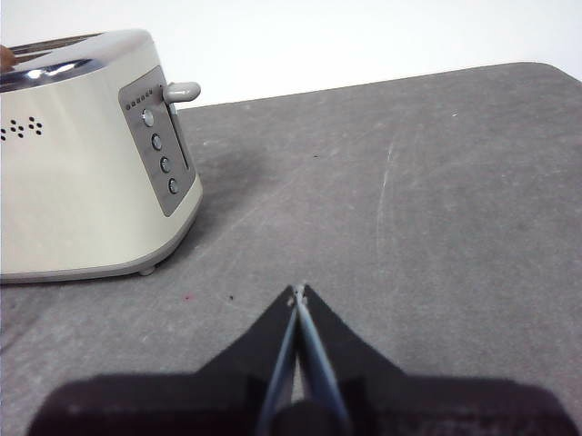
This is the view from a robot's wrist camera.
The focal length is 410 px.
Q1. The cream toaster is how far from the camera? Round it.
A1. ~31 cm

